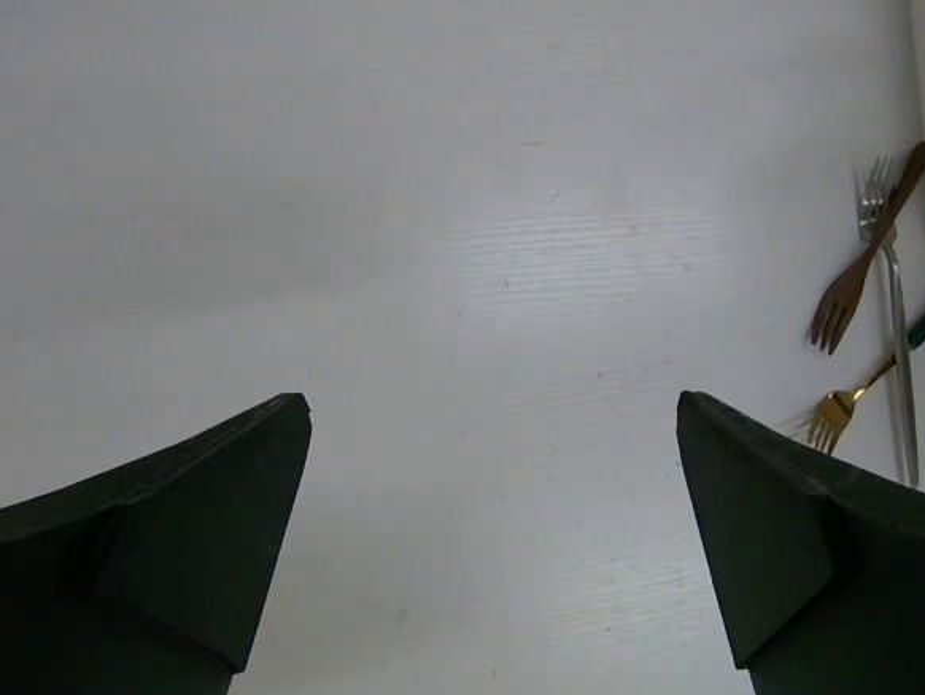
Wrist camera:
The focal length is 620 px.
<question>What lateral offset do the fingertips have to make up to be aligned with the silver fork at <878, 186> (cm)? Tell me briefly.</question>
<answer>Maybe 25.6 centimeters to the right.</answer>
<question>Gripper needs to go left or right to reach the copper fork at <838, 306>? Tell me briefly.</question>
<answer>The answer is right.</answer>
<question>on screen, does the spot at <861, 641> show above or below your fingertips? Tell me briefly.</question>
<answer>The spot at <861, 641> appears below the fingertips in the photo.</answer>
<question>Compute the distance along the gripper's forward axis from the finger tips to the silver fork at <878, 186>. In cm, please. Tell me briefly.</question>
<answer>Roughly 26.2 centimeters.</answer>
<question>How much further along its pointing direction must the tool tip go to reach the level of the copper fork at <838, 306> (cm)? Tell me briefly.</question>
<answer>Something like 19.0 centimeters.</answer>
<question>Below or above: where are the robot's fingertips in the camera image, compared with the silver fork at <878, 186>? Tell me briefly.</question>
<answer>The robot's fingertips appear below the silver fork at <878, 186> in the camera image.</answer>
